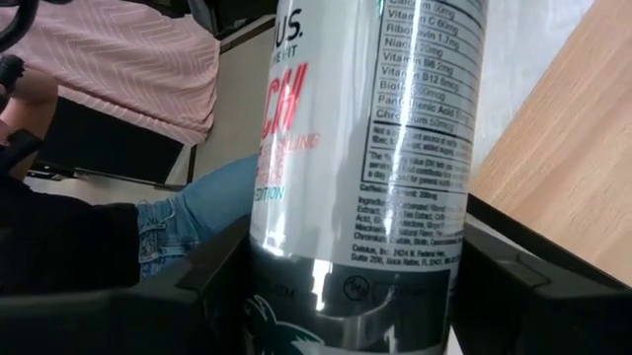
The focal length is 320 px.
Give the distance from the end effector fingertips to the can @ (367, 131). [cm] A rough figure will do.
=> Around 5cm
